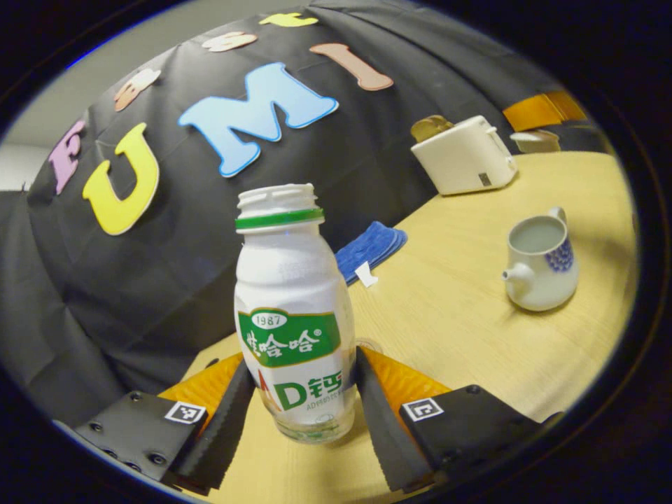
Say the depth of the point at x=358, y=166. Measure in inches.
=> 19.8
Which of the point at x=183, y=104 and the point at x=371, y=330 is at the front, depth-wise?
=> point at x=371, y=330
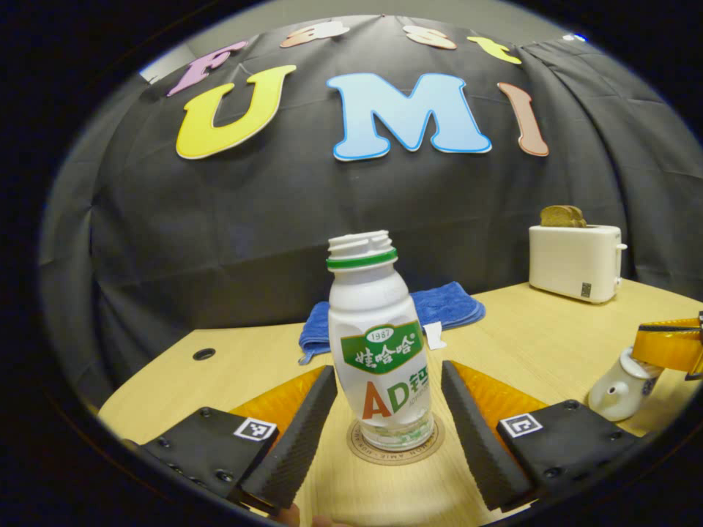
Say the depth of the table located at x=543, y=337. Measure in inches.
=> 9.2
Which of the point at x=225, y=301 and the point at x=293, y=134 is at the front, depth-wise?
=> point at x=293, y=134
